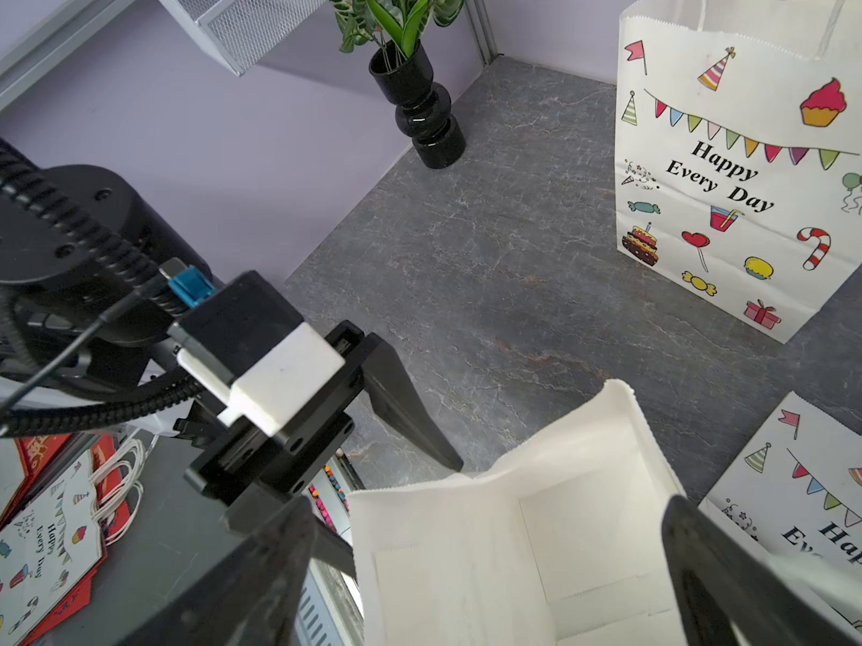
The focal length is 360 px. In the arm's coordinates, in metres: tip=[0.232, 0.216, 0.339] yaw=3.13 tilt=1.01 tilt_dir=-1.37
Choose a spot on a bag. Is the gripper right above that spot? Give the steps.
Bag: pixel (799, 115)
Where the gripper would land: (588, 528)
Offset right in the picture ≈ 0.169 m
Offset up in the picture ≈ 0.204 m
Picture right, in the arm's axes = (cos(yaw), sin(yaw)) = (cos(3.13), sin(3.13)) = (-1.000, 0.012)
Picture up, in the arm's axes = (-sin(yaw), cos(yaw)) = (-0.012, -1.000)
Move = offset right × picture right + offset up × picture up = 0.169 × (-1.000, 0.012) + 0.204 × (-0.012, -1.000) = (-0.171, -0.202) m
New position = tip + move = (0.232, 0.216) + (-0.171, -0.202) = (0.061, 0.014) m
Length of the move = √((-0.171)² + (-0.202)²) = 0.265 m
Lined up (within 0.02 m)? 0.265 ≥ 0.02, so no
